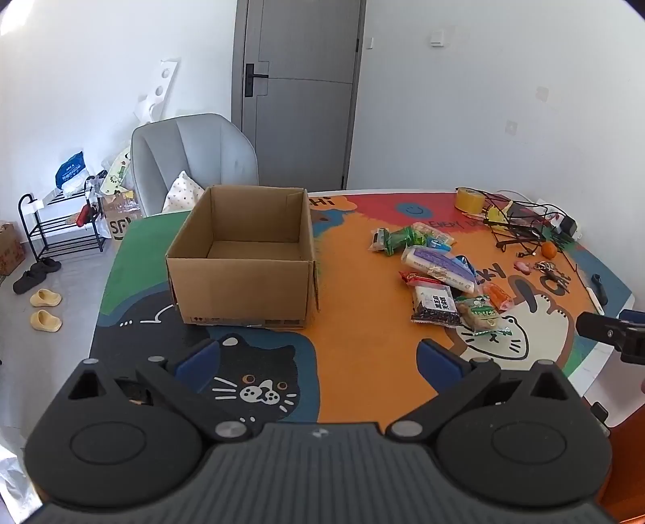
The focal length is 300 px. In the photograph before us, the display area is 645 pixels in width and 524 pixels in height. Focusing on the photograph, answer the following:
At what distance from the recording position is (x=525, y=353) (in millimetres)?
329

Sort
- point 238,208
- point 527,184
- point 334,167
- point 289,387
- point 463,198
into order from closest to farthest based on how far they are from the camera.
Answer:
point 289,387 → point 238,208 → point 463,198 → point 527,184 → point 334,167

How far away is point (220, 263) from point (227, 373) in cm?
11.3

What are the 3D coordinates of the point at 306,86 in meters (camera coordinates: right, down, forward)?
(-0.085, -1.240, 1.756)

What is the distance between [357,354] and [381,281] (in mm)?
148

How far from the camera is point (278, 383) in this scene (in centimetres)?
28.6

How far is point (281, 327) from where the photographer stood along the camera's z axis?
1.137ft

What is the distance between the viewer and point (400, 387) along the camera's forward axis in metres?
0.291

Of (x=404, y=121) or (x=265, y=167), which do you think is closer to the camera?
(x=404, y=121)

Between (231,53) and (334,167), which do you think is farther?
(334,167)

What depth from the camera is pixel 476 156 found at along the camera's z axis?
41.89 inches

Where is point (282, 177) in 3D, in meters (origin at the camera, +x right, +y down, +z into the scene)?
(-0.263, -0.669, 2.097)

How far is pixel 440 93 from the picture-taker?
116.2cm

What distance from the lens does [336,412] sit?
10.36 inches

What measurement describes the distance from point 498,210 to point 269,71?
5.507ft

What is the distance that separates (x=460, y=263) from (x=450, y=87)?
1.118 metres

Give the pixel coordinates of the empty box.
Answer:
(242, 258)

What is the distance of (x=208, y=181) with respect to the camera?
97.5 centimetres
